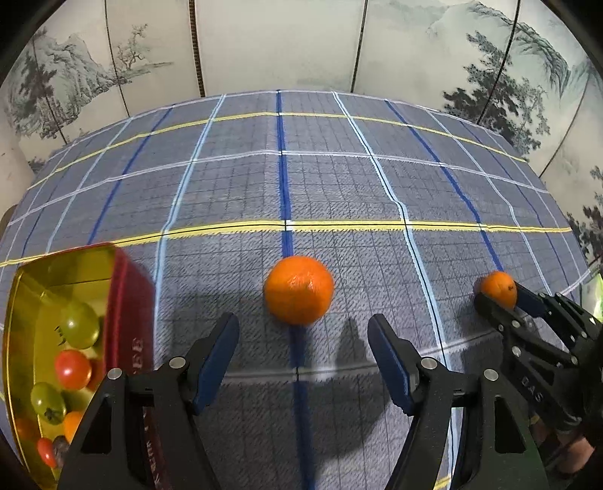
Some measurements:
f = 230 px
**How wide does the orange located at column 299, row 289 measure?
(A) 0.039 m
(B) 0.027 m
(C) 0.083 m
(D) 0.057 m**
A

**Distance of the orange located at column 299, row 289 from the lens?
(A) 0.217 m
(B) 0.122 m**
B

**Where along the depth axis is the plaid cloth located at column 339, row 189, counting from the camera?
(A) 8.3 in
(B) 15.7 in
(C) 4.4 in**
A

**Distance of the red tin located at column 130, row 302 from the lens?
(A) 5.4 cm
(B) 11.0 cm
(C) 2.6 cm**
B

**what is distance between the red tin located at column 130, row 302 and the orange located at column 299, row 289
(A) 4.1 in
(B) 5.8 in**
A

